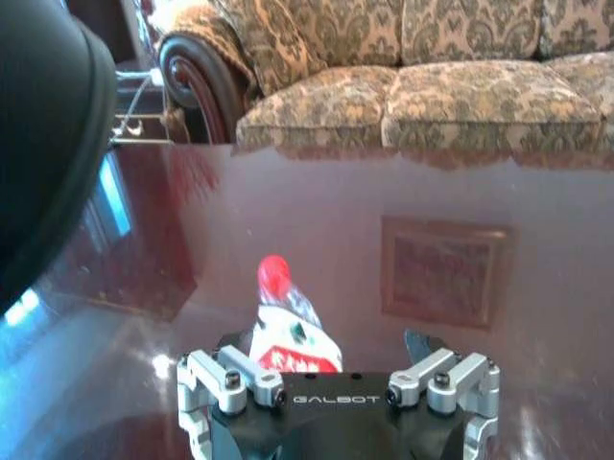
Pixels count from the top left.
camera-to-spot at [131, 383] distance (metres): 0.31
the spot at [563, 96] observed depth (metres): 0.89
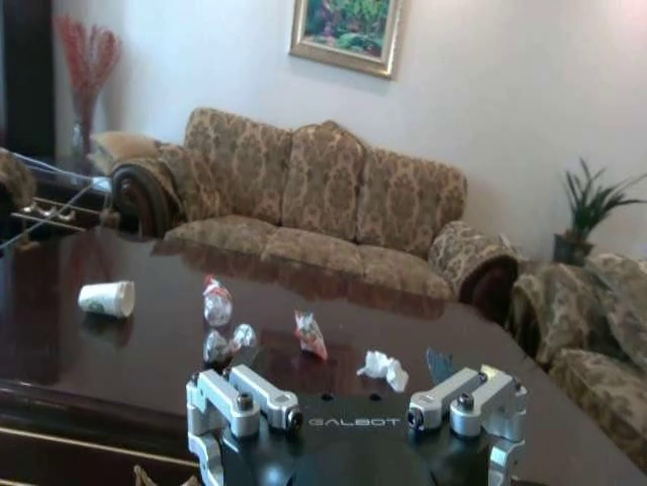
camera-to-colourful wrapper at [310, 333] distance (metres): 0.88
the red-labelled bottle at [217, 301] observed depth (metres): 0.92
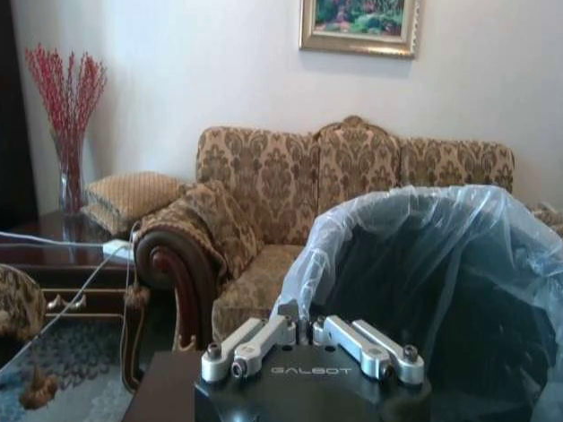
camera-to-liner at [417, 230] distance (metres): 0.26
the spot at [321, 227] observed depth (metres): 0.24
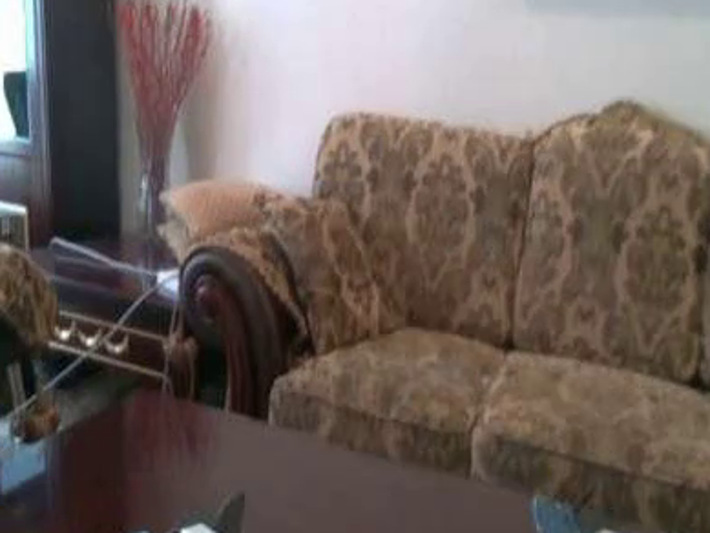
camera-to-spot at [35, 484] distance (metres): 0.89
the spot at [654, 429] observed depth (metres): 1.38
